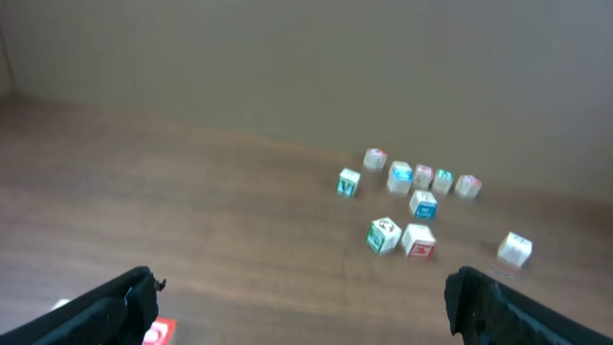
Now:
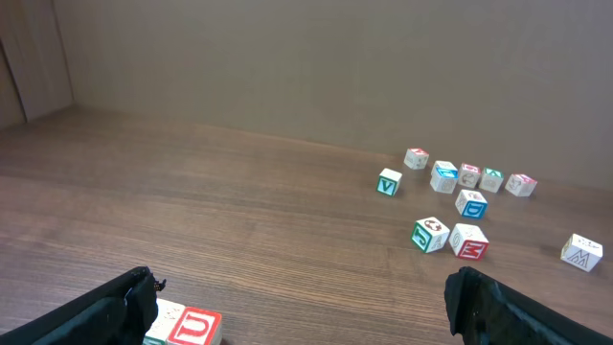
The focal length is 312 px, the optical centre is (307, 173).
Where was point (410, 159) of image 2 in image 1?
[369, 159]
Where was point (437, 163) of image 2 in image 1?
[394, 164]
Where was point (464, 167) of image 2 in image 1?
[418, 168]
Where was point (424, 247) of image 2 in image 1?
[378, 247]
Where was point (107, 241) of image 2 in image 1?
[53, 247]
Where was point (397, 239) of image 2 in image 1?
[352, 239]
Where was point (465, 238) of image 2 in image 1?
[416, 237]
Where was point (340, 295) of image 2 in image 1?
[296, 297]
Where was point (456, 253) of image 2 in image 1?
[407, 253]
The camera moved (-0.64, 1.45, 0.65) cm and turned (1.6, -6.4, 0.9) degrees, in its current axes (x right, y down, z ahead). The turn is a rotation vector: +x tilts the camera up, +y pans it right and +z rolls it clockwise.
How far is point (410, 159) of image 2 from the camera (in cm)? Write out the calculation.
Same point in image 1: (369, 159)
Lens distortion: small
Corrected for the turn = (369, 159) rotated by (-1.6, 6.4, -0.9) degrees = (406, 166)
Disparity in y = 166 - 159 = 7 px, too small to triangulate
Depth by eye ≈ 58.4 cm
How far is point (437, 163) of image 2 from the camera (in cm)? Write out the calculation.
Same point in image 1: (394, 164)
Lens distortion: small
Corrected for the turn = (394, 164) rotated by (-1.6, 6.4, -0.9) degrees = (433, 171)
Disparity in y = 171 - 163 = 8 px, too small to triangulate
Depth by eye ≈ 55.0 cm
